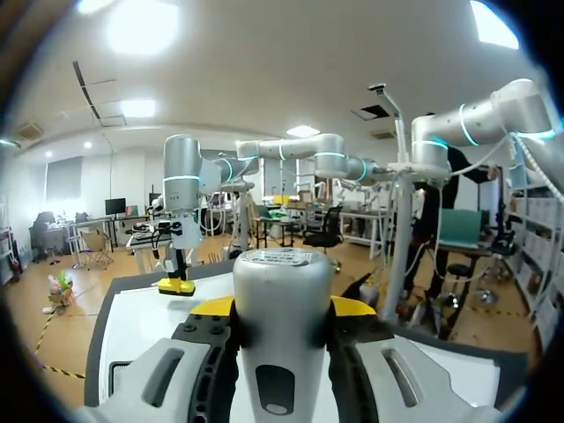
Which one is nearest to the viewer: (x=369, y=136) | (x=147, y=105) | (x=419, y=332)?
(x=419, y=332)

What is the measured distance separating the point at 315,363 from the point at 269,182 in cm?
528.2

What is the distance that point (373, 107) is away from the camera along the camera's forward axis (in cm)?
257.2

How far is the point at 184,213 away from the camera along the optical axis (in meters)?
0.405

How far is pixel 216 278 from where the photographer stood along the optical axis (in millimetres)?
634

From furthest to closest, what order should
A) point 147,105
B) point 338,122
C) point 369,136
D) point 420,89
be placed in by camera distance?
point 369,136 > point 338,122 > point 147,105 > point 420,89

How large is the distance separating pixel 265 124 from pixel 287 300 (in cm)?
421.6

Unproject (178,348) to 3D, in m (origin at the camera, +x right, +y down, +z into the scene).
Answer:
(-0.041, 0.050, 0.049)

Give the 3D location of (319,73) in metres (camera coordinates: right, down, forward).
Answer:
(0.422, -1.864, 1.844)

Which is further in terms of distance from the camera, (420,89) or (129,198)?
(129,198)

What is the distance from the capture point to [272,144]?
778 mm

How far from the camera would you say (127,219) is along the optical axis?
332.6 cm

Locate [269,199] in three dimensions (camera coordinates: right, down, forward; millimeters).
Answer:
(-494, -529, 5269)

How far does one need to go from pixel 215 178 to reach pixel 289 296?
52.0 centimetres

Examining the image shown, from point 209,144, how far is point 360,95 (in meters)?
3.859

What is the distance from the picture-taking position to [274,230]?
14.167ft

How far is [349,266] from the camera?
2636 millimetres

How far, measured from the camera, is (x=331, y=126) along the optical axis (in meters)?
3.704

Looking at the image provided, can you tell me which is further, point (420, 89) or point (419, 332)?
point (420, 89)

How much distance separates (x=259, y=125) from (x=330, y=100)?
1776 millimetres

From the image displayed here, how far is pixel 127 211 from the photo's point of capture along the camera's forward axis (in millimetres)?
3350

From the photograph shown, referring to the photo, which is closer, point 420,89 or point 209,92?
point 420,89

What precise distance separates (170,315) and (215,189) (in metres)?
0.391
